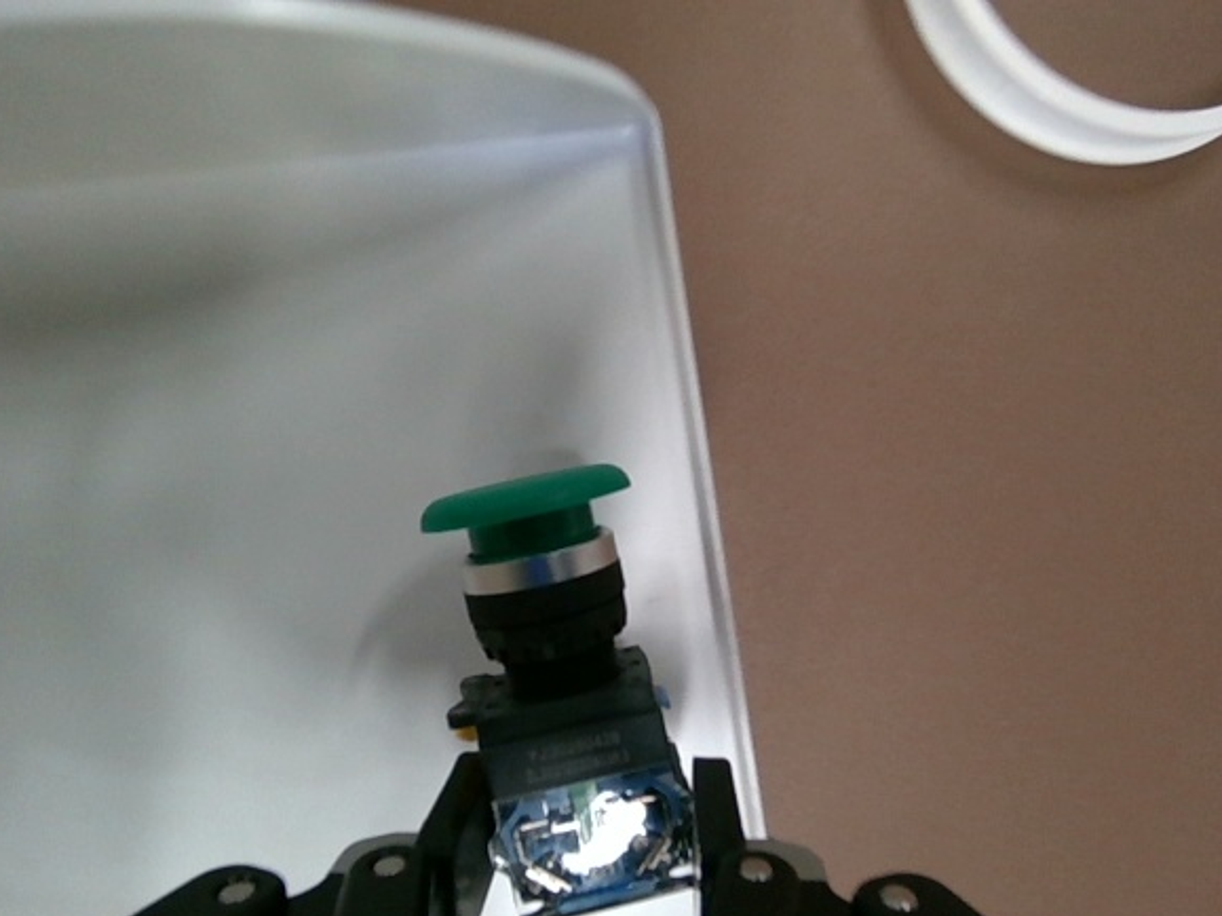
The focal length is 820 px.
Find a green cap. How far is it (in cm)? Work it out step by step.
Pixel: (532, 516)
Opposite edges: (520, 480), (536, 554)
Size in pixels = sqrt((536 - 520)**2 + (554 - 480)**2) = 76 px
Actual size ~ 1.3 cm
Distance from the camera = focal length * actual size / size in pixels = 820 * 1.3 / 76 = 14.0 cm
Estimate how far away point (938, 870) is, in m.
0.285
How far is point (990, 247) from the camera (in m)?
0.277
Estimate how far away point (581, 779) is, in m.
0.139
